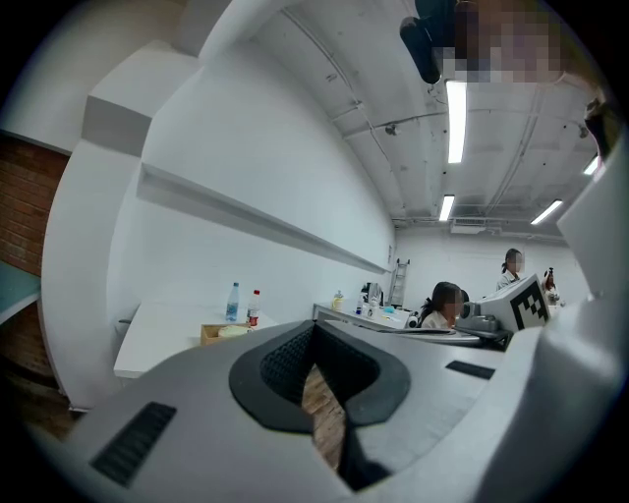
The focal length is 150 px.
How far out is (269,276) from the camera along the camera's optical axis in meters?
1.19

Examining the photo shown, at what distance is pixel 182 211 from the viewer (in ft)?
2.26

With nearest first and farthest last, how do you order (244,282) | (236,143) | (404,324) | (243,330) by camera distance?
(243,330) → (236,143) → (244,282) → (404,324)

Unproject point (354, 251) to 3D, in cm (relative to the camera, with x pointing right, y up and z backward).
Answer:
(56.2, -3.2, -201.5)

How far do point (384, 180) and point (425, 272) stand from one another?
2.88 m

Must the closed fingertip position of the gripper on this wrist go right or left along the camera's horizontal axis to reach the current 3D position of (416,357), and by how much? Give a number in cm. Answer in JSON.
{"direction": "right", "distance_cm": 3.8}

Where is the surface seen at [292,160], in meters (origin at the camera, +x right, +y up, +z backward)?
(-0.177, 0.729, -1.116)

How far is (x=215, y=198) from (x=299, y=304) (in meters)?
1.19

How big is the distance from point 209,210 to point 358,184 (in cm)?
200.6

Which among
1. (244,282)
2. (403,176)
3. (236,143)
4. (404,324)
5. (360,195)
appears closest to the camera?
(236,143)

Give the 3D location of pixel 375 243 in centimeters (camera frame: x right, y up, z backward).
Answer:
(120.8, 10.8, -275.9)

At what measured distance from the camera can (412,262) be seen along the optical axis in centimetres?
387.3

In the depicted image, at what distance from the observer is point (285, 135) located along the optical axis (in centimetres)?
104.2

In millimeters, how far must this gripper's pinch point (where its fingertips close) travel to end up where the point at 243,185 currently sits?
954

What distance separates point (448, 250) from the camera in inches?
130.77

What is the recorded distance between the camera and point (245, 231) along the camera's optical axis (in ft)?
3.32

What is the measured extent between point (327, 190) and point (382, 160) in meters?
1.43

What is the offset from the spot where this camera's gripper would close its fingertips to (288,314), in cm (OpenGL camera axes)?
(-25.3, -58.8, -124.3)

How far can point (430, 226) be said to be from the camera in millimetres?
3705

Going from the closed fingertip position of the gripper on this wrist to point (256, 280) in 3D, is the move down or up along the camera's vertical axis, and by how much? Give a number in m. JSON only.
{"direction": "down", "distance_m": 0.193}

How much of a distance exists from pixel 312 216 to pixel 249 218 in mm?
551

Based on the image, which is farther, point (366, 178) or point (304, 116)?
point (366, 178)

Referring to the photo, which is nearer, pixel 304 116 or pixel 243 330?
pixel 243 330

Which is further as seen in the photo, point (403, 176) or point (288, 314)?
point (403, 176)

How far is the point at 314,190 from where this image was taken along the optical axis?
1.34 meters

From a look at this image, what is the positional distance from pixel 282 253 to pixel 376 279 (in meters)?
2.82

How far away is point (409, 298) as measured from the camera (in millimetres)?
3705
